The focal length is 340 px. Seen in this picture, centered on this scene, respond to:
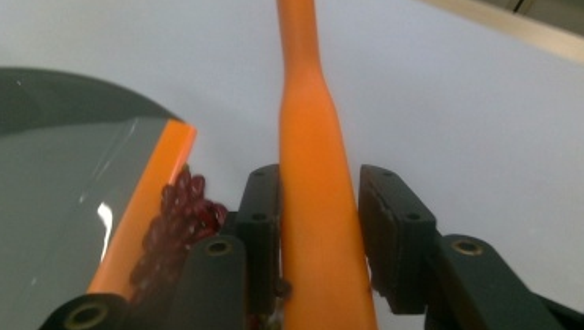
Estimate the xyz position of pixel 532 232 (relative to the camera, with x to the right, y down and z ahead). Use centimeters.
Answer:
(12.6, 3.6, 17.8)

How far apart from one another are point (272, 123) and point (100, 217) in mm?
107

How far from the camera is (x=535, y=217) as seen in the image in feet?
0.607

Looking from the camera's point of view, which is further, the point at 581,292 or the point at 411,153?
the point at 411,153

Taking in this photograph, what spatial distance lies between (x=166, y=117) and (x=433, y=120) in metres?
0.171

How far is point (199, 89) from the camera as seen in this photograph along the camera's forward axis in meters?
0.229

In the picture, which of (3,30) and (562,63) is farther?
(562,63)

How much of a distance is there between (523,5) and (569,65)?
3.777 feet

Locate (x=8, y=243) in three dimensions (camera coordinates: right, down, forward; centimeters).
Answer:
(-12.8, 3.6, 15.2)

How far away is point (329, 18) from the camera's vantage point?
30.2 centimetres

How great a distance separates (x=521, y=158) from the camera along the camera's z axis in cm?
21.2

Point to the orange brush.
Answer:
(311, 180)

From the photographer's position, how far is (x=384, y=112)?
0.749 feet

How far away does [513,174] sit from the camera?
20.3cm

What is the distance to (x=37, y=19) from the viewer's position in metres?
0.267

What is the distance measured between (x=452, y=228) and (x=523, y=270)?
0.120 ft

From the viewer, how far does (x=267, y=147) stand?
7.91 inches

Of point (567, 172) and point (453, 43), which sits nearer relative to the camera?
point (567, 172)
